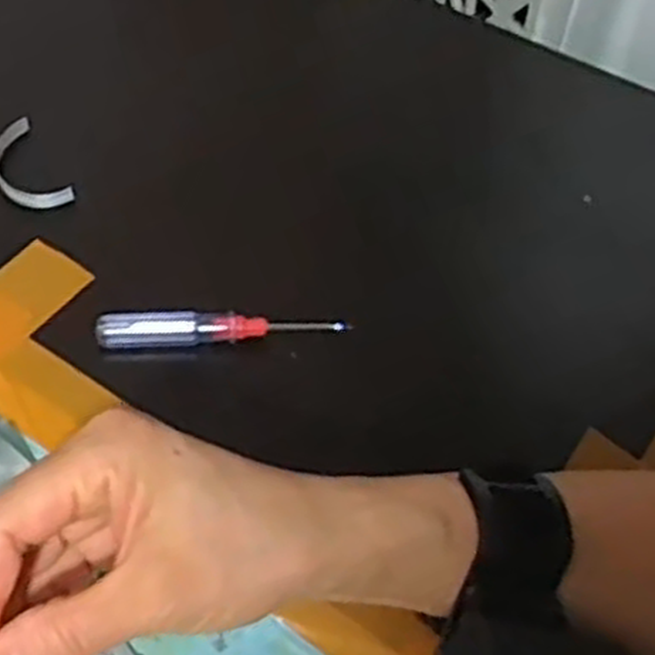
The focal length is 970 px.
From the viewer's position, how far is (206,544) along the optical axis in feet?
0.960

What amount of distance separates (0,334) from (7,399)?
0.129 feet

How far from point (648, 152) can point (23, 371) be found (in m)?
0.359

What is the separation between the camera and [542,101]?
59.1 centimetres

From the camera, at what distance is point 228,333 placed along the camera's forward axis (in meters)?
0.467

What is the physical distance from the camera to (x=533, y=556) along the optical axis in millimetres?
347

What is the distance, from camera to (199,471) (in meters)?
0.299

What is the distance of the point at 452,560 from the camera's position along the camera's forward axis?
334 mm

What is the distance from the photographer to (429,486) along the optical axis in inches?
13.32

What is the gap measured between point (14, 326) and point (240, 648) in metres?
0.197

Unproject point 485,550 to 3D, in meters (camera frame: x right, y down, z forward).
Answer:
(0.053, 0.076, 0.339)

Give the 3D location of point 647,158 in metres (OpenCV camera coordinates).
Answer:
(0.175, -0.093, 0.562)

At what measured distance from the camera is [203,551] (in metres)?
0.292

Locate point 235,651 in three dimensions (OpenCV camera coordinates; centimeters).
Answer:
(-3.7, 12.8, 38.2)

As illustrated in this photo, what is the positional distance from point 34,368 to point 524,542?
24.2cm

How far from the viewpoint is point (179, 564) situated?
0.949 feet

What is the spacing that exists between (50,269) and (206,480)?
233 mm
